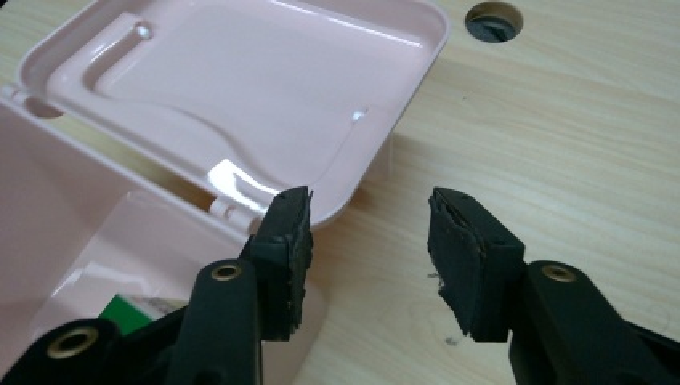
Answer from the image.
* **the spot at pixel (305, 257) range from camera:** 8.7 cm
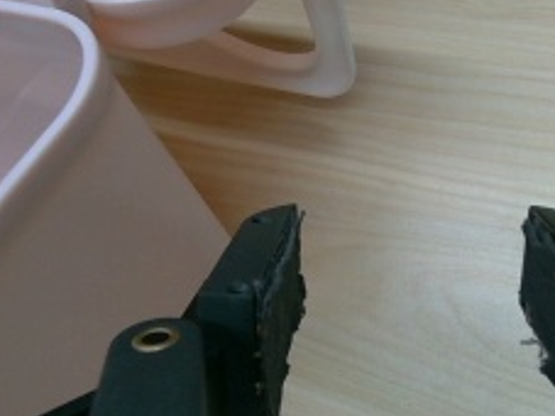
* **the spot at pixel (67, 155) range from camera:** 11.0 cm
